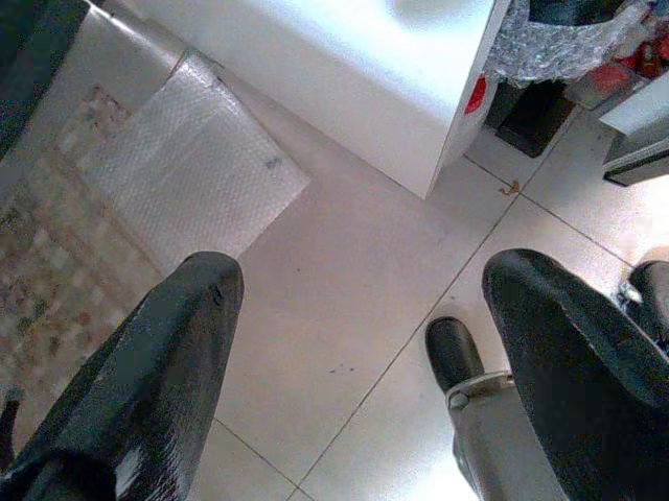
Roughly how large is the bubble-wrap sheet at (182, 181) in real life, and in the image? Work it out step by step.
Physical size: about 28.1 cm
Edges: (130, 228), (253, 120)
Size in the image = sqrt((253 - 130)^2 + (228 - 120)^2) = 164 px
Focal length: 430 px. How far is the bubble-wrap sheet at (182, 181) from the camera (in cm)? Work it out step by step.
Depth = focal length * physical size / size in the image = 430 * 28.1 / 164 = 73.7 cm
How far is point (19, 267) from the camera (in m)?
0.770
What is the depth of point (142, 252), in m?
0.721
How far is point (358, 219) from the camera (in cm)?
65.8
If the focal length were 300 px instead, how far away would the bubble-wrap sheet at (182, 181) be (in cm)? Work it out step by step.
Depth = focal length * physical size / size in the image = 300 * 28.1 / 164 = 51.4 cm
